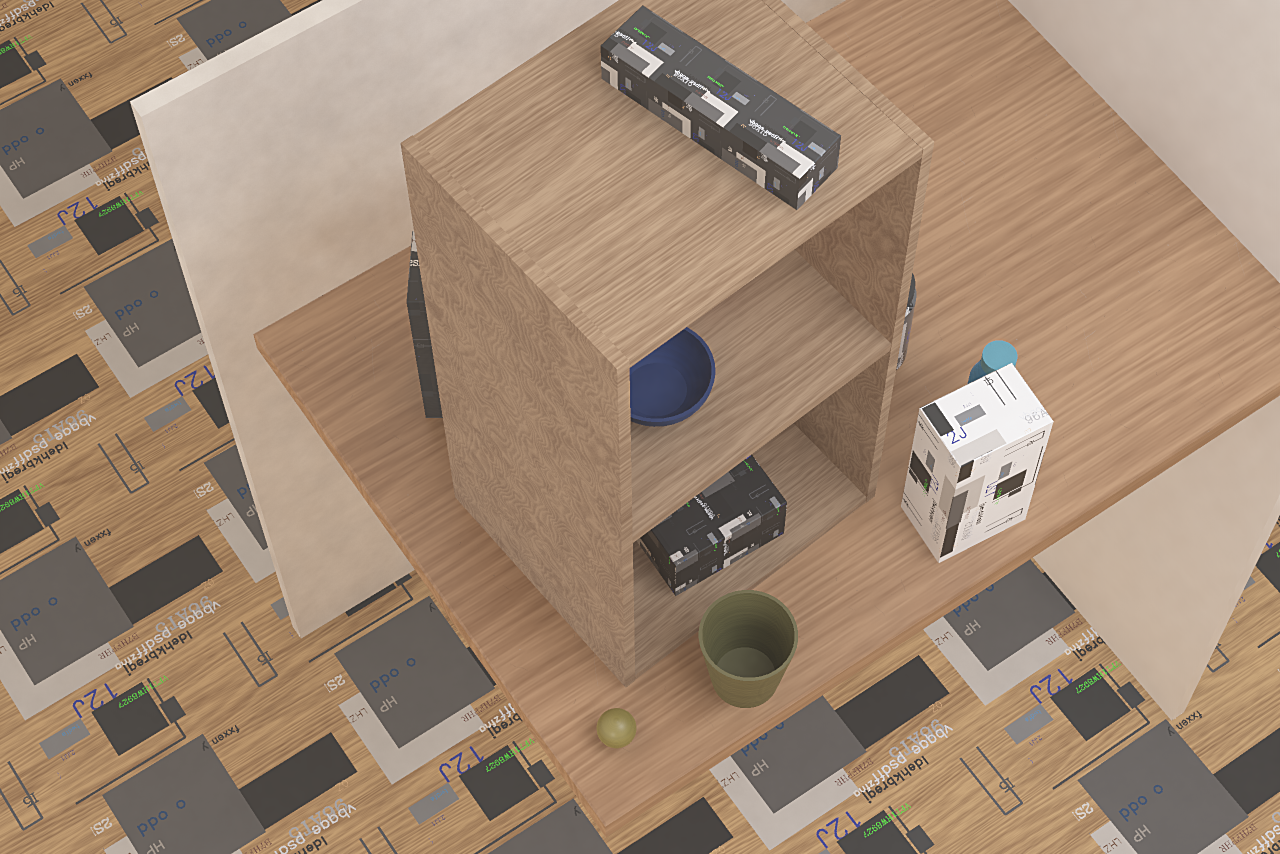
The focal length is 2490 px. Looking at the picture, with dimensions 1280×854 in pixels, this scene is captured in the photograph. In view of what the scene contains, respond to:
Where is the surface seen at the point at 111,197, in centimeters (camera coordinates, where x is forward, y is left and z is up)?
(344.4, 73.2, 31.8)

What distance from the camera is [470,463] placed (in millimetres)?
2103

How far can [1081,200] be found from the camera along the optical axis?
236.5 cm

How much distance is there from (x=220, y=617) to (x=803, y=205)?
1607mm

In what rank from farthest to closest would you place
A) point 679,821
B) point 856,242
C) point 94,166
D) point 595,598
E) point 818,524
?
point 94,166
point 679,821
point 818,524
point 595,598
point 856,242

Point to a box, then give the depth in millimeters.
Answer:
[975, 462], 2031 millimeters

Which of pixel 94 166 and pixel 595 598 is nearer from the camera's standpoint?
pixel 595 598

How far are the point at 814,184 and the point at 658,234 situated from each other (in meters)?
0.113

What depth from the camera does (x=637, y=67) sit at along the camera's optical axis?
1723 millimetres

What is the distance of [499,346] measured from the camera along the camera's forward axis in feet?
6.026

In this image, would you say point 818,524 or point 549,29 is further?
point 549,29

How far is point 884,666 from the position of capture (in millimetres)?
3097

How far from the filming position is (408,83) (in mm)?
2351

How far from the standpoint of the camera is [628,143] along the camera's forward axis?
1741mm

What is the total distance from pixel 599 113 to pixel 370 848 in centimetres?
146.2

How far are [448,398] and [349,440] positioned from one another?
9.23 inches

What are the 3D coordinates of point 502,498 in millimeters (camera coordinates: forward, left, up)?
(2086, 115, -60)

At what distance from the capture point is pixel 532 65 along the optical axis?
1.774 m
